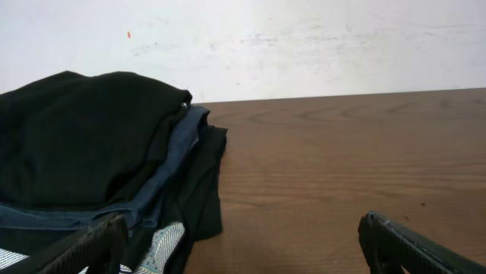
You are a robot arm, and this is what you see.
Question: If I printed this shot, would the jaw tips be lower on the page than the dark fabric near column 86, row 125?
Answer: yes

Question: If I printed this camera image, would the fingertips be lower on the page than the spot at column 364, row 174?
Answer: yes

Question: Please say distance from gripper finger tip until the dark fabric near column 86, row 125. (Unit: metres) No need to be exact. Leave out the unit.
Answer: 0.24

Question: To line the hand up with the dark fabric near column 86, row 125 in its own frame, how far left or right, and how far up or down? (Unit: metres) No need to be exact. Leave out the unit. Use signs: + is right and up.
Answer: (-0.17, -0.03)

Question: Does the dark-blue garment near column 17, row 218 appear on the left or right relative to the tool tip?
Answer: left

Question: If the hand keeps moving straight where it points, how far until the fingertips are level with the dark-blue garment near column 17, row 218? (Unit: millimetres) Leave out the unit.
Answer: 91

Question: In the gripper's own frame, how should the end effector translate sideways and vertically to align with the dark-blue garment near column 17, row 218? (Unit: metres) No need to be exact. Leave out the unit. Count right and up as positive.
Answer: (-0.20, -0.09)

